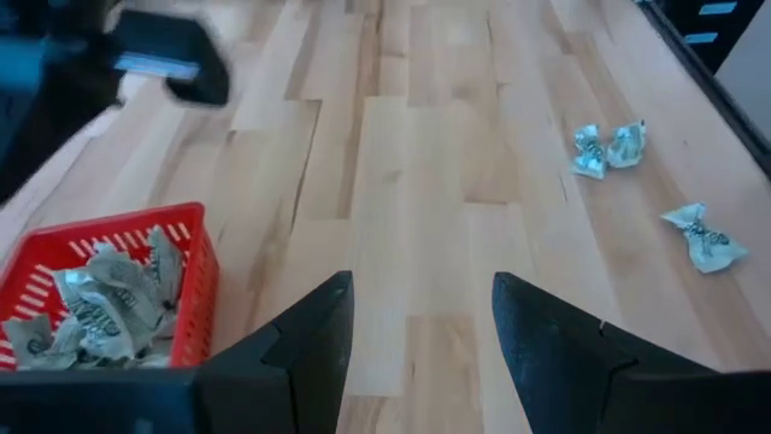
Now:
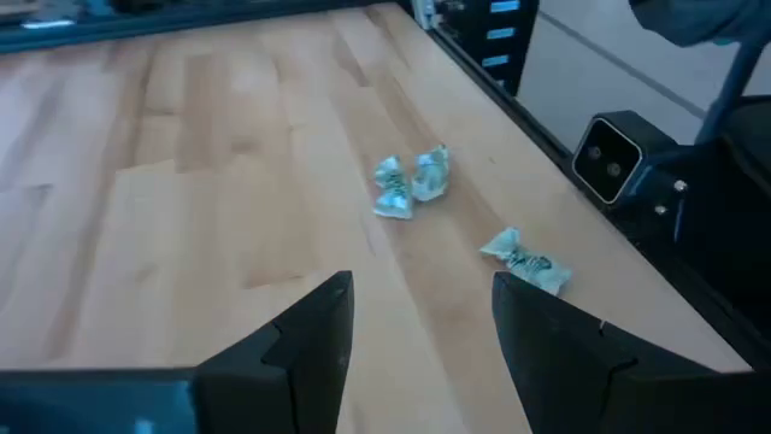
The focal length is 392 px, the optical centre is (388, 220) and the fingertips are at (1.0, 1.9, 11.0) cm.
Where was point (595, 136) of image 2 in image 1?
out of view
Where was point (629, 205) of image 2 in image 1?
out of view
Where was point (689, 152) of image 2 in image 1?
out of view
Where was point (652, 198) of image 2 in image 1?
out of view
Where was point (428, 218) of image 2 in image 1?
[617, 181]
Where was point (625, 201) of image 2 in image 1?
out of view
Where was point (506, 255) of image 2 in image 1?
[687, 225]
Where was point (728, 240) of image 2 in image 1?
out of view
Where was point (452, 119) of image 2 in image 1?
[651, 98]
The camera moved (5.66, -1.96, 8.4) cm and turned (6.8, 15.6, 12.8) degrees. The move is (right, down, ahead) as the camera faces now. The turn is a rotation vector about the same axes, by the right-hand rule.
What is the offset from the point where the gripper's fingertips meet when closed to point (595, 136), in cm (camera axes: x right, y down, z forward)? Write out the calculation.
Same point in image 1: out of view, so can't triangulate
Depth ~ 24.4 cm
Right of the camera = (x - centre x) * depth / focal length = (595 - 388) * 24.4 / 392 = 12.9 cm
Down from the camera = (y - centre y) * depth / focal length = (136 - 220) * 24.4 / 392 = -5.2 cm
Offset = (right, down, depth) - fingertips = (12.9, -5.2, 24.4) - (1.0, 1.9, 11.0) = (11.9, -7.1, 13.4) cm
Would the fingertips close on that exact spot? no
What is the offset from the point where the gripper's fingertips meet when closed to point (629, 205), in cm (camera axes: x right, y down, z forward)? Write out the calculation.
Same point in image 1: out of view, so can't triangulate
Depth ~ 23.6 cm
Right of the camera ~ 14.7 cm
Down from the camera ~ -0.9 cm
Offset = (right, down, depth) - fingertips = (14.7, -0.9, 23.6) - (1.0, 1.9, 11.0) = (13.7, -2.8, 12.6) cm
Would the fingertips close on that exact spot? no
